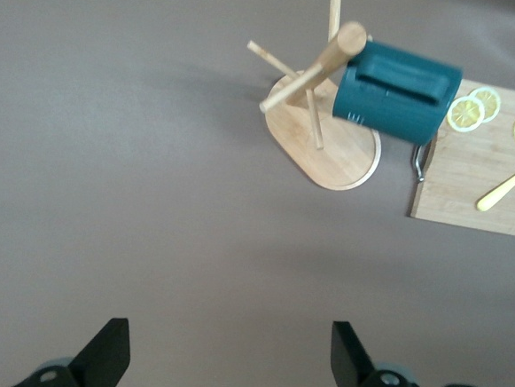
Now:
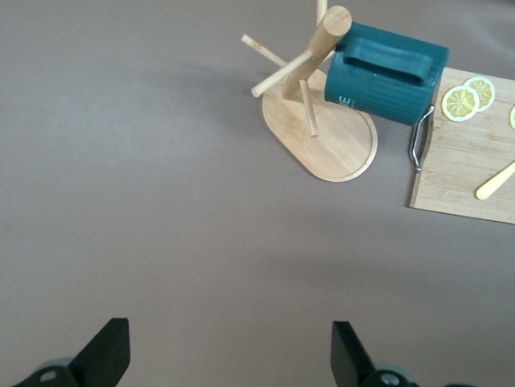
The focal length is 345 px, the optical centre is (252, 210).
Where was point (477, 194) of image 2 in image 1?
[478, 206]
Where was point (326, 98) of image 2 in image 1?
[334, 113]
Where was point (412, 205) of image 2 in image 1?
[413, 215]
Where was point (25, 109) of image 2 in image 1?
[19, 108]
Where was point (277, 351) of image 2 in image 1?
[274, 358]
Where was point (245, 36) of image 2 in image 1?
[251, 43]
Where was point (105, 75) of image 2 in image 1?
[104, 75]
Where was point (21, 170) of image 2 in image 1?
[15, 171]
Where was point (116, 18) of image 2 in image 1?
[116, 15]
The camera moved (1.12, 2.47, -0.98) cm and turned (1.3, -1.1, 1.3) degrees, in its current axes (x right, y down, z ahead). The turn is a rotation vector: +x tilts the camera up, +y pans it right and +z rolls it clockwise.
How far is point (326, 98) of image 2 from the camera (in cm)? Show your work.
Match in image 1: (334, 113)
Lens distortion: small
Corrected for the turn = (334, 113) rotated by (-1.3, 1.1, -1.3) degrees = (338, 119)
Parallax in y = 119 - 98 = 21 px
Pixels from centre = 119 - 210 = -91 px
Depth = (focal length × move down - pixels from centre × move ahead) / parallax = (345 × 2.47 - (-91) × (-0.98)) / 21 = (852.15 - 89.18) / 21 = 762.97 / 21 = 36.3 cm
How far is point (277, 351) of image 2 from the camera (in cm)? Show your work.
Match in image 1: (274, 358)
Lens distortion: small
Corrected for the turn = (274, 358) rotated by (-1.3, 1.1, -1.3) degrees = (284, 367)
Parallax in y = 367 - 351 = 16 px
Pixels from centre = 367 - 210 = 157 px
Depth = (focal length × move down - pixels from centre × move ahead) / parallax = (345 × 2.47 - 157 × (-0.98)) / 16 = (852.15 - (-153.86)) / 16 = 1006.01 / 16 = 62.9 cm
